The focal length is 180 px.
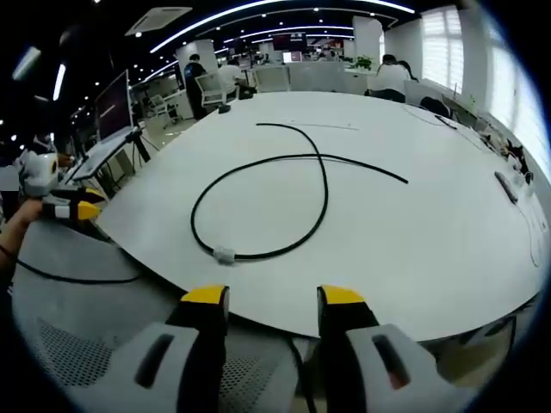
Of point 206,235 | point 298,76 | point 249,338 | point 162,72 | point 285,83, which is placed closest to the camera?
point 249,338

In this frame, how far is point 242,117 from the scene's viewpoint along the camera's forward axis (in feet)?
2.309

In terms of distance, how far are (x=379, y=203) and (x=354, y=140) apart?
24.8cm

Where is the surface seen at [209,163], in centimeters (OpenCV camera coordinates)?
(-18.3, -12.6, 46.6)

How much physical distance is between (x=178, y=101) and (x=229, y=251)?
4.858 metres

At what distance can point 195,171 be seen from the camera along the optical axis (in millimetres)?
447

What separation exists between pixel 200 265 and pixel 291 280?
14.2cm

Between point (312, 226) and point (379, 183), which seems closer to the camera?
point (312, 226)

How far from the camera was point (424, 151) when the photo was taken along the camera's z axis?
402mm

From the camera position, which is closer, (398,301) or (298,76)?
(398,301)

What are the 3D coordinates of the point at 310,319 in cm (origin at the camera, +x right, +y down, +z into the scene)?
(4.1, 13.3, 18.8)

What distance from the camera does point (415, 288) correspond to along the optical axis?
0.182 m

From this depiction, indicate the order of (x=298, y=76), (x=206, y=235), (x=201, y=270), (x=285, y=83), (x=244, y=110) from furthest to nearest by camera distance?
(x=285, y=83)
(x=298, y=76)
(x=244, y=110)
(x=206, y=235)
(x=201, y=270)

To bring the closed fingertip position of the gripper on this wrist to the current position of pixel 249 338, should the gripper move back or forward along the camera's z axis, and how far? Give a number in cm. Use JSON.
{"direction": "forward", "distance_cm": 5.1}

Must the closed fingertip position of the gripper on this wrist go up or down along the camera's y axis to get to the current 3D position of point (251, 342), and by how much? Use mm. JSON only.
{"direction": "down", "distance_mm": 96}

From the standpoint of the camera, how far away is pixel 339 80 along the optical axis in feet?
3.493

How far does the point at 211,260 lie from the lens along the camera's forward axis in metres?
0.262

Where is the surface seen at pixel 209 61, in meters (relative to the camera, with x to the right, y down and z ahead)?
(-1.626, -3.601, 3.129)

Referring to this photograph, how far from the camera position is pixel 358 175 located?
1.155 feet

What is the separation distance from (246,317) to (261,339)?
0.117 ft

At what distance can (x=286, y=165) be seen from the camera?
40.5 centimetres

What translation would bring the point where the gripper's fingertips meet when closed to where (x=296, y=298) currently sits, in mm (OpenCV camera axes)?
(22, 51, 84)

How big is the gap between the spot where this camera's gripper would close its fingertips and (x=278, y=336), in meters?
0.105

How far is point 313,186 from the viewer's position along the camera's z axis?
34.5 cm

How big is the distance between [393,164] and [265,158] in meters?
0.320

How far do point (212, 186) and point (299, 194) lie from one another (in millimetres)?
195

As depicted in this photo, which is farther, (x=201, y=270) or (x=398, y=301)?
(x=201, y=270)
